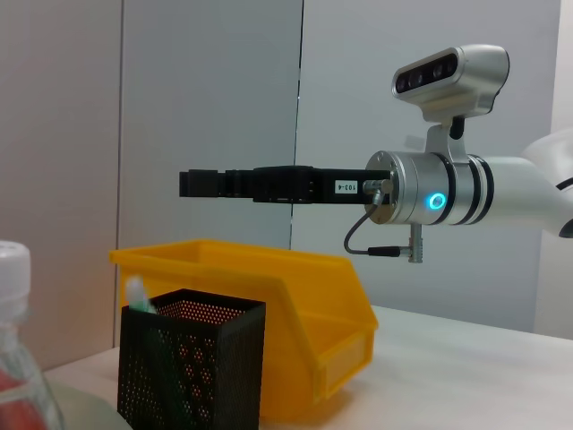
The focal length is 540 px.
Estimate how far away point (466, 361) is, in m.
0.62
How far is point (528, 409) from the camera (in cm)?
49.6
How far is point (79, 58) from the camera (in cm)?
53.6
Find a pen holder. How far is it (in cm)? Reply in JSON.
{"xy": [192, 357], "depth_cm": 33.1}
